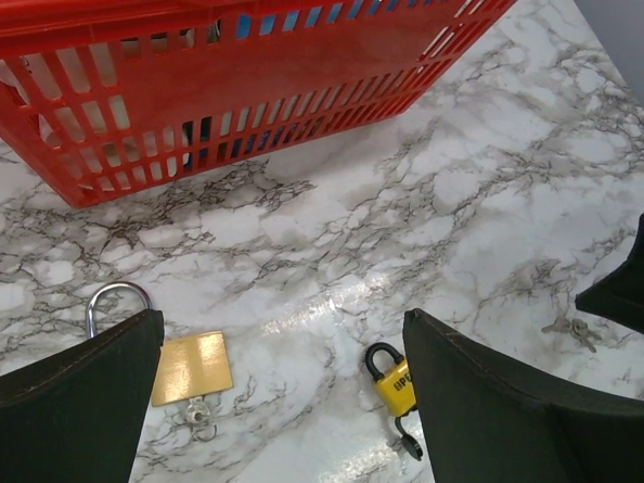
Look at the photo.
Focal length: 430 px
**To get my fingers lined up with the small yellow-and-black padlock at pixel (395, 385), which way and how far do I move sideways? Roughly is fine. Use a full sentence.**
Taken left-right from the claw, the small yellow-and-black padlock at pixel (395, 385) is located 91 millimeters to the right.

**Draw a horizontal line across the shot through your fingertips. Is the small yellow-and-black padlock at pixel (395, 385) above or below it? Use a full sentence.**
The small yellow-and-black padlock at pixel (395, 385) appears below the fingertips in the shot.

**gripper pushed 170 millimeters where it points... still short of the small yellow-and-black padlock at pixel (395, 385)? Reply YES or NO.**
NO.

